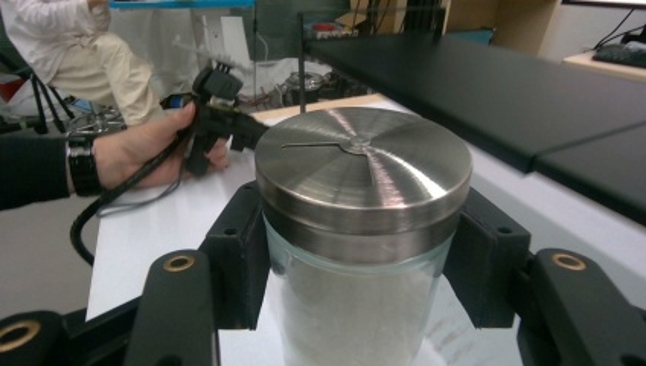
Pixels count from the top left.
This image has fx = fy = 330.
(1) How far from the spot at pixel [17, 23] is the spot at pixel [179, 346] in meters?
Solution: The actual distance between the spot at pixel [179, 346] and the spot at pixel [17, 23] is close to 2.20 meters.
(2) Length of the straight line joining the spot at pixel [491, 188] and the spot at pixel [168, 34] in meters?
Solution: As the crow flies, the spot at pixel [491, 188] to the spot at pixel [168, 34] is 2.40 meters.
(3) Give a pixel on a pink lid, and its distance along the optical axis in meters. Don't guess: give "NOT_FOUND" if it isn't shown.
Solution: NOT_FOUND
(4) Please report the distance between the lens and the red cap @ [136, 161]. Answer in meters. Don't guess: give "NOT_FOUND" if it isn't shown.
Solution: NOT_FOUND
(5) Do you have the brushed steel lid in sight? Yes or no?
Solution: yes
